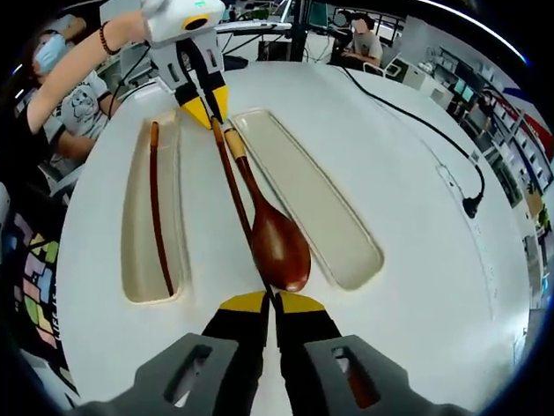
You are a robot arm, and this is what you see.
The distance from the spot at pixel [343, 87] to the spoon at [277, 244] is 0.386 metres.
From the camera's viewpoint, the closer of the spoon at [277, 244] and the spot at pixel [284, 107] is the spoon at [277, 244].
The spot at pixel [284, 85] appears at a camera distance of 0.299 metres.
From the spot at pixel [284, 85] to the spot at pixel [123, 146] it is 0.299 metres.
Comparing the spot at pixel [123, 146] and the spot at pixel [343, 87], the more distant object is the spot at pixel [343, 87].
